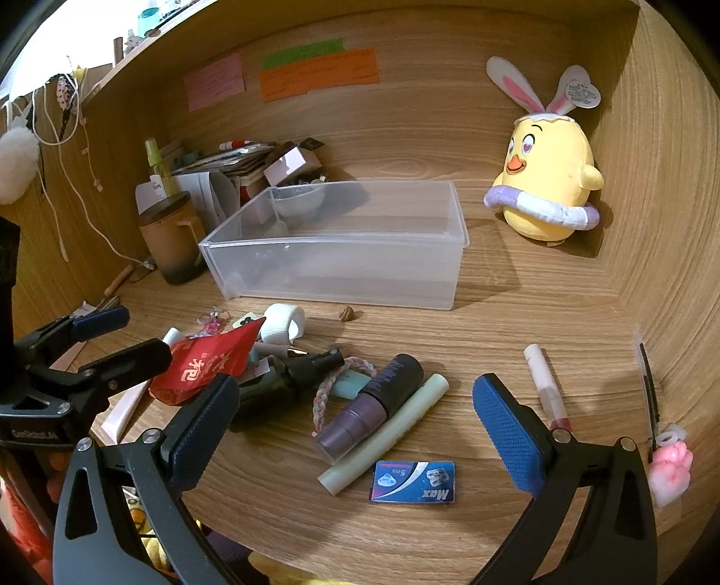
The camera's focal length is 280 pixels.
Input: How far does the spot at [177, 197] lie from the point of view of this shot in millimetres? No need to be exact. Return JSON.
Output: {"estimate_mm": 307}
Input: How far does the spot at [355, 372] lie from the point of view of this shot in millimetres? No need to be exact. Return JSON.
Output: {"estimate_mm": 198}
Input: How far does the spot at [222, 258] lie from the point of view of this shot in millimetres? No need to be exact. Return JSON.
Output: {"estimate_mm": 264}
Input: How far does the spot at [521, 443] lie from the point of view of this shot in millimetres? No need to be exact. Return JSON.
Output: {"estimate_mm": 65}
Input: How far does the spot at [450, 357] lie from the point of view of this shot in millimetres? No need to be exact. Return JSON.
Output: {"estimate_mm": 209}
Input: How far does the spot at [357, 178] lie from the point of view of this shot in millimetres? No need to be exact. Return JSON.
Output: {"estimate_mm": 456}
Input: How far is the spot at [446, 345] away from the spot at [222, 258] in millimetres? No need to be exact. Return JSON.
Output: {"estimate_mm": 232}
